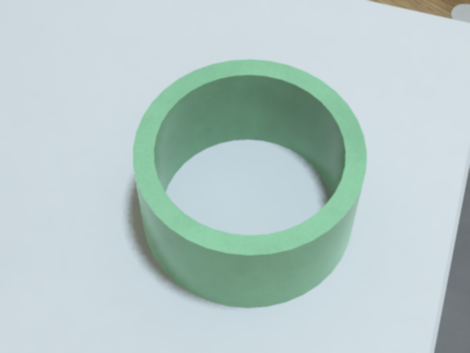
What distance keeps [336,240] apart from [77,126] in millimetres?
141

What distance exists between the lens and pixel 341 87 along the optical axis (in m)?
0.43

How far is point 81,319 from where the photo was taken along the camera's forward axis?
36.7cm

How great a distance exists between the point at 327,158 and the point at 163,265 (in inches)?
3.32

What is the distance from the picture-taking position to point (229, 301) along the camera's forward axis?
0.37 meters

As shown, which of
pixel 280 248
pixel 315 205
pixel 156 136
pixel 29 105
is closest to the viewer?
pixel 280 248

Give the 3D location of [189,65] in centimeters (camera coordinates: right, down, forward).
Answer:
(-2.3, -5.4, 43.8)

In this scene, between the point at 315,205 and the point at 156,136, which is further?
the point at 315,205

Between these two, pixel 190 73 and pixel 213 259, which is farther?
pixel 190 73

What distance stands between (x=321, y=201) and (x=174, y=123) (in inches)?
2.96

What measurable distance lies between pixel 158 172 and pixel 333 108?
7.7cm

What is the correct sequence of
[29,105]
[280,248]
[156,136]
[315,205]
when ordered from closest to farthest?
1. [280,248]
2. [156,136]
3. [315,205]
4. [29,105]

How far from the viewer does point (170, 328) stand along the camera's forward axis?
365 mm

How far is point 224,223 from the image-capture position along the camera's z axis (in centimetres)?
39.1

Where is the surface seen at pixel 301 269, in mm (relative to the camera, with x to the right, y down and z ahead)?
(26, 36, 350)

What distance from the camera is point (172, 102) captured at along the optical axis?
0.37 m

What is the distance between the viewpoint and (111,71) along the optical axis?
1.429 feet

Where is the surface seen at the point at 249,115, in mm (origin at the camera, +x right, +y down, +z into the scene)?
(6, -27, 398)

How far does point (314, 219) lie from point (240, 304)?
0.06 metres

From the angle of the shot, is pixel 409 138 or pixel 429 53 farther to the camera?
pixel 429 53

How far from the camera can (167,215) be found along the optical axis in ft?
1.11

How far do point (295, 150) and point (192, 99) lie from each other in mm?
61

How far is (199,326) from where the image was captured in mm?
365
